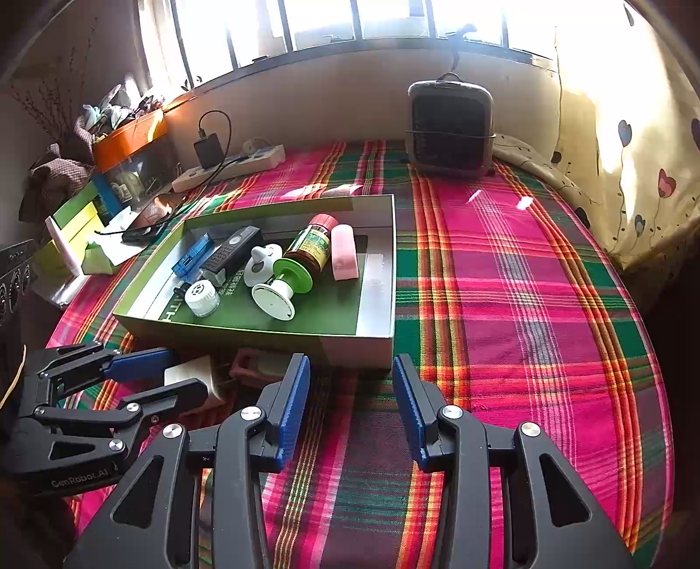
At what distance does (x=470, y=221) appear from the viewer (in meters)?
0.250

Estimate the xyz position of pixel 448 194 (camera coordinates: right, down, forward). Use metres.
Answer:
(0.122, -0.121, 0.294)

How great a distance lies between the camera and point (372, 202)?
23.2 centimetres

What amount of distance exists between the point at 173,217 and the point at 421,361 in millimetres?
415

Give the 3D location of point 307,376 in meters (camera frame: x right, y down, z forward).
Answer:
(-0.018, 0.036, 0.113)

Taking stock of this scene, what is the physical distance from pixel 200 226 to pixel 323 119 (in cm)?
36.1

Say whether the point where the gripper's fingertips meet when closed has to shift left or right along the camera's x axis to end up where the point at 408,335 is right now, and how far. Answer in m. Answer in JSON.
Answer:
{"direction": "right", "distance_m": 0.038}

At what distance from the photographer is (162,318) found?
0.211 metres

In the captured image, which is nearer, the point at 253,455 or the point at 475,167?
the point at 253,455

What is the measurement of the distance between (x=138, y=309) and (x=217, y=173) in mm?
318

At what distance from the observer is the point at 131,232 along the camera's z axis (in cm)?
31.7

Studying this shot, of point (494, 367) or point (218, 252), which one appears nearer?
point (494, 367)

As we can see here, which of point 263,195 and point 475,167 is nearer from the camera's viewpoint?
point 475,167

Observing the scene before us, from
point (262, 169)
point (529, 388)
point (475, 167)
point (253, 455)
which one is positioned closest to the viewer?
point (253, 455)

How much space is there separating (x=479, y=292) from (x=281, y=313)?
0.479 ft

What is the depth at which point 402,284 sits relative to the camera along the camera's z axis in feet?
0.669

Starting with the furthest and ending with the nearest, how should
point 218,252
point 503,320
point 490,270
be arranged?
point 218,252, point 490,270, point 503,320

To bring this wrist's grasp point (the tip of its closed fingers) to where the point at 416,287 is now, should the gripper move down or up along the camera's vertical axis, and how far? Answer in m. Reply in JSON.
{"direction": "up", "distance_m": 0.041}

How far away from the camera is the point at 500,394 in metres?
0.133

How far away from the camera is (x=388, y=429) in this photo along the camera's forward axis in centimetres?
13.3

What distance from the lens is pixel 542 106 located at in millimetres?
320

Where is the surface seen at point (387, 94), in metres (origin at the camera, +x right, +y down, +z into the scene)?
(0.075, -0.381, 0.409)

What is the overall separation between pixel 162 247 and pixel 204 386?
0.632ft

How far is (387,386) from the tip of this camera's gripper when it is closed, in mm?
35

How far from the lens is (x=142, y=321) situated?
0.166 meters

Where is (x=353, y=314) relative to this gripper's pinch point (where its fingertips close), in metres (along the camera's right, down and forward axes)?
(0.003, -0.022, 0.060)

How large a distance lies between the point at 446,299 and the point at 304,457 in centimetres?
14.1
